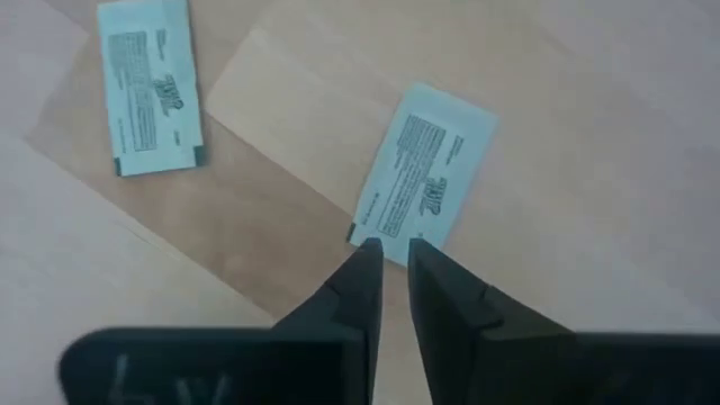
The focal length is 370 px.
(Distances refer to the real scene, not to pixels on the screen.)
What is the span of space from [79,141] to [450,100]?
14.1 centimetres

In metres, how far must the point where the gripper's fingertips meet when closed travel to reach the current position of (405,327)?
0.04

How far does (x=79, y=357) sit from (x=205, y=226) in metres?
0.11

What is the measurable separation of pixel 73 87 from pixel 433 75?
5.34 inches

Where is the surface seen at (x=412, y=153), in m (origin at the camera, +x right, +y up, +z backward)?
(0.020, 0.018, -0.138)

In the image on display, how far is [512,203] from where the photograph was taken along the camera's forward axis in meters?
0.14

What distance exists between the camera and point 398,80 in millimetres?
137

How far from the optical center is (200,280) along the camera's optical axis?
14.0 centimetres

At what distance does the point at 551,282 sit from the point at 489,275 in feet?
0.08

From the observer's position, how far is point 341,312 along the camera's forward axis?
6.6cm

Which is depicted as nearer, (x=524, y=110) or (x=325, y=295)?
(x=325, y=295)

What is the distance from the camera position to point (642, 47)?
0.14 m

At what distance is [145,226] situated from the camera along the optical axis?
14.0cm

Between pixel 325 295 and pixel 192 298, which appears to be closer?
pixel 325 295

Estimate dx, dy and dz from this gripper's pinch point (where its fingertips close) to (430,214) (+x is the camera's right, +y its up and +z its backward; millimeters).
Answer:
(16, 14, -29)

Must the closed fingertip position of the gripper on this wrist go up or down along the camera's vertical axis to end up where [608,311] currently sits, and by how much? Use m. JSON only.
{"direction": "down", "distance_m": 0.022}

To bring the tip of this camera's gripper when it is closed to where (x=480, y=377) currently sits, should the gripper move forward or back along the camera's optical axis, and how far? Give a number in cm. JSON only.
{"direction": "back", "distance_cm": 4.7}

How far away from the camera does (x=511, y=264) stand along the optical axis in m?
0.14

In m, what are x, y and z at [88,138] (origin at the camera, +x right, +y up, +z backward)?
(-0.103, 0.024, -0.139)

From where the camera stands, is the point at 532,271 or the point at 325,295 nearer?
the point at 325,295

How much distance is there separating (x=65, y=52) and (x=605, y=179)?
0.684 feet

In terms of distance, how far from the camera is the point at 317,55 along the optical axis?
5.39 inches

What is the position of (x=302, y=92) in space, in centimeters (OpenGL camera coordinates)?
(-2.1, 4.1, -13.8)

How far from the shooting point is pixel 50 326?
0.14 meters

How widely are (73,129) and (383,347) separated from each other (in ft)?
0.47
